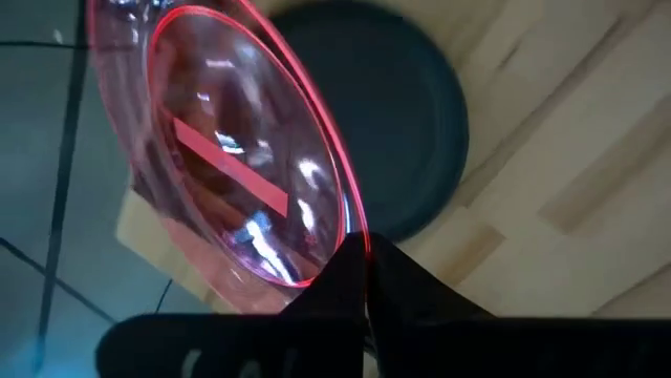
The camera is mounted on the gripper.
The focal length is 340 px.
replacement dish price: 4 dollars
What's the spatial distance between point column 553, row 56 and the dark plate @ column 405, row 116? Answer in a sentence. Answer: Point column 553, row 56 and the dark plate @ column 405, row 116 sit about 3.9 inches from each other.
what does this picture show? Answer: a see-through pinkish-red dish at the gripper, with a dark round plate on a wooden table behind it.
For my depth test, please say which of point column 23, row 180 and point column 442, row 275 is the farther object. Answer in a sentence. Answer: Seen from the camera, of point column 23, row 180 and point column 442, row 275 the further one is point column 23, row 180.
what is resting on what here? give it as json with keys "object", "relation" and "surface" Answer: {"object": "dark teal plate", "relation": "on", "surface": "wooden tabletop"}
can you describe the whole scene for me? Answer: a black gripper at the bottom edge is at the rim of a shiny, see-through pinkish-red dish. behind it, a dark teal round plate sits on a light wooden tabletop. tiled floor with dark grout lines shows on the left.
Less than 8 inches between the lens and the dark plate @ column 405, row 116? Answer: no
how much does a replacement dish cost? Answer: 4 dollars
